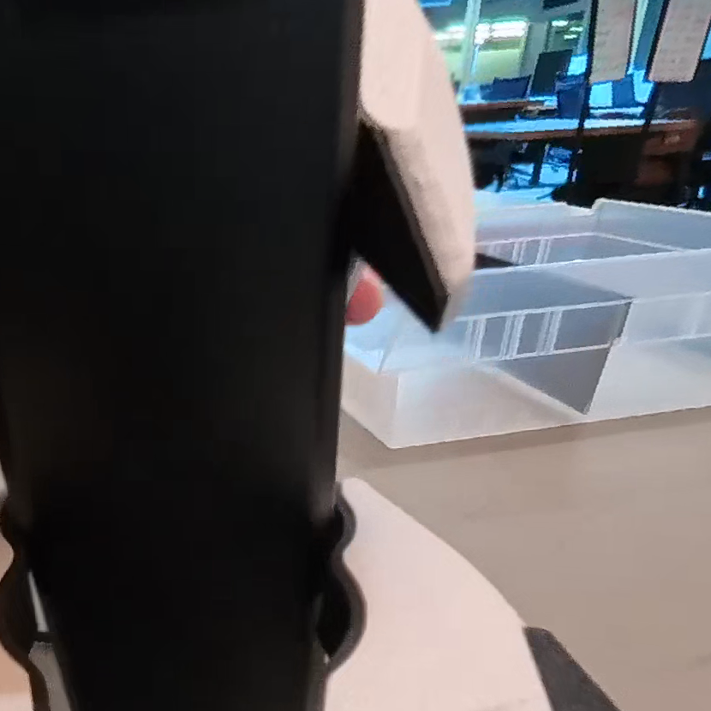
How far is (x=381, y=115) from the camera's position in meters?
0.094

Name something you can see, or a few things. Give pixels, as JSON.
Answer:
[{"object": "clear tray", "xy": [690, 344]}]

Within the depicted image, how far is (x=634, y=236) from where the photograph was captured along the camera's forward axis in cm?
65.0

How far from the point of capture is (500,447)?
442 millimetres

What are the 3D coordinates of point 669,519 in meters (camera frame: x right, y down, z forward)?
(0.144, 0.087, 0.372)

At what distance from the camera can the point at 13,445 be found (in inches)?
3.49

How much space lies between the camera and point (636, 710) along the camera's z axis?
0.785 feet

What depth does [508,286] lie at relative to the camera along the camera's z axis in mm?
414

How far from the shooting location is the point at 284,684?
0.114 m

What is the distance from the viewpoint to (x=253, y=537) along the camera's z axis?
102 mm
